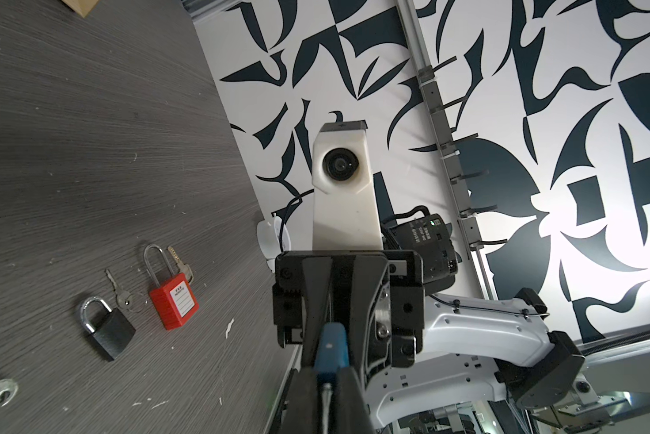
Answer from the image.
<question>Relative to the black padlock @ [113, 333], does the gripper go toward or away from it when sliding slightly left in the camera's view?</question>
<answer>toward</answer>
<question>In a 1x2 grid whose cells are indexed by decreasing x, which cell contains the black padlock, column 0 or column 1?</question>
<answer>column 1</answer>
